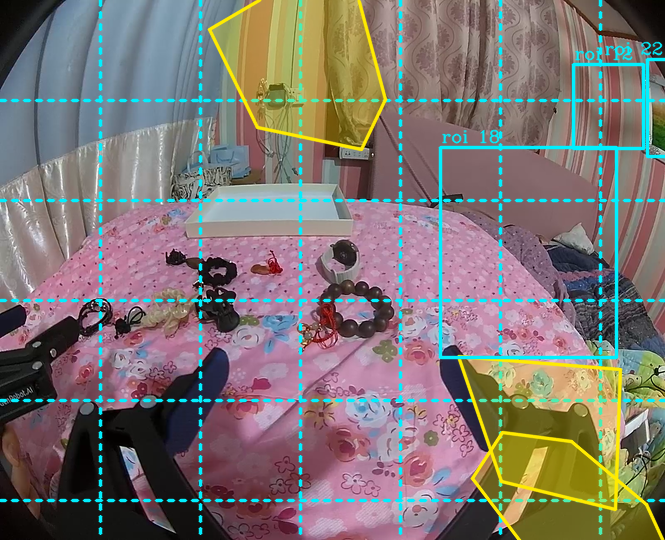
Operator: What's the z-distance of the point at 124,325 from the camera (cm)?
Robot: 24.0
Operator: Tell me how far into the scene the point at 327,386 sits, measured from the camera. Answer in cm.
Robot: 21.5
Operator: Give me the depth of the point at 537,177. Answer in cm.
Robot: 112.9
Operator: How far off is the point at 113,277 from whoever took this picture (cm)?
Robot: 32.3
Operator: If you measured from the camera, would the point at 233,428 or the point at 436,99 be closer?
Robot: point at 233,428
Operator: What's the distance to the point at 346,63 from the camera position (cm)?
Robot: 84.0
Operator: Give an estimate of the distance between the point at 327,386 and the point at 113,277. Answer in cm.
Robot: 40.1
